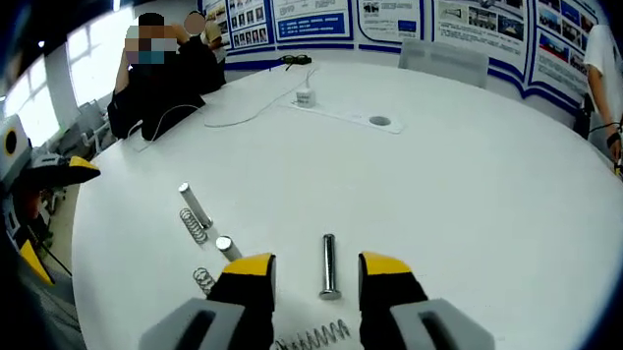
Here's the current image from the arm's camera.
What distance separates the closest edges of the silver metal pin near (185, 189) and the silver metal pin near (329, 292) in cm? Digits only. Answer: 12
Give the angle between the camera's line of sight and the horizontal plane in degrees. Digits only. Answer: 40
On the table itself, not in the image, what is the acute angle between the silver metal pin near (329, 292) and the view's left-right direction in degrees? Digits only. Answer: 89
